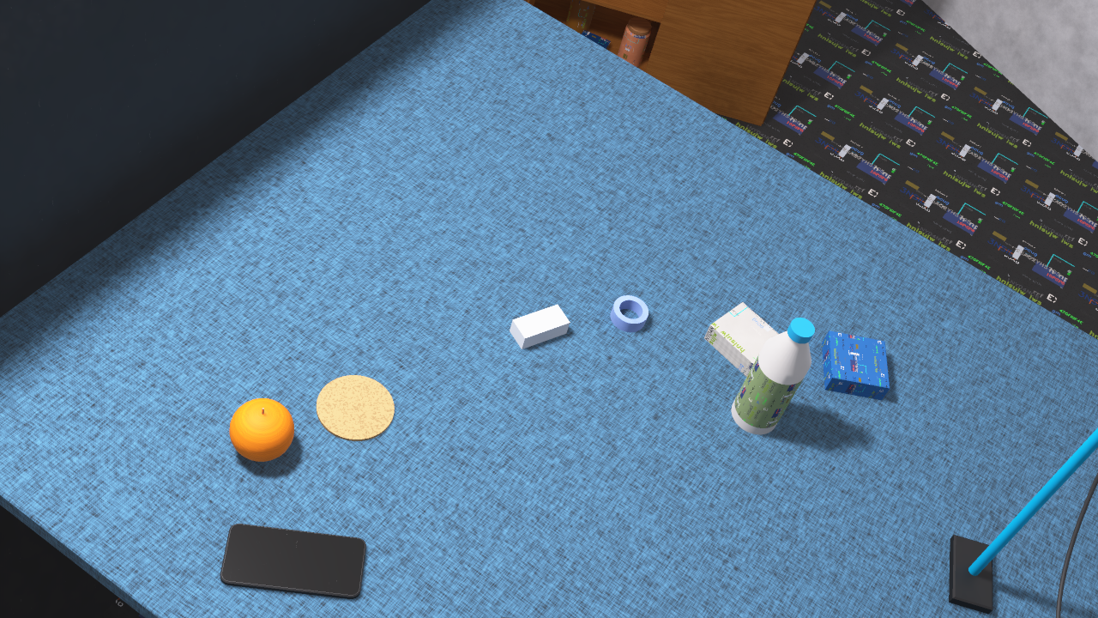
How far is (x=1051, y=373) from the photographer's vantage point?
188.7 centimetres

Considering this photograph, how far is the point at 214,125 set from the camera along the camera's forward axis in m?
1.783

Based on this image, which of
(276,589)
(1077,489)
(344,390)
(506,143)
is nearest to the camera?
(276,589)

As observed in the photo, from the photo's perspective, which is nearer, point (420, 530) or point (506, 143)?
point (420, 530)

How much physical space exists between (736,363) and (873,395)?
0.191m

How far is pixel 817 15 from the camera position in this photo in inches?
153.92

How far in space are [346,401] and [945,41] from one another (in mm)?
2876

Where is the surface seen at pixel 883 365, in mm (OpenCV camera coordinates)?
(451, 76, 1795)

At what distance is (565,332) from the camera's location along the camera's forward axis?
1.758m

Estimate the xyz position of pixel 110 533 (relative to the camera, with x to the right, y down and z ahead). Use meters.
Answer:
(-0.481, 0.246, 1.462)

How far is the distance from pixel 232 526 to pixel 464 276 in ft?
1.572

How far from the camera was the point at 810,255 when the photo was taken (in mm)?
1941

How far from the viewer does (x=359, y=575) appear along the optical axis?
4.853 feet

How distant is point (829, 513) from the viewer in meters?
1.664

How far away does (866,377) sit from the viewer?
1.776m

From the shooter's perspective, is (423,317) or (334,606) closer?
(334,606)

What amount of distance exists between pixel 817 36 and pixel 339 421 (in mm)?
2634
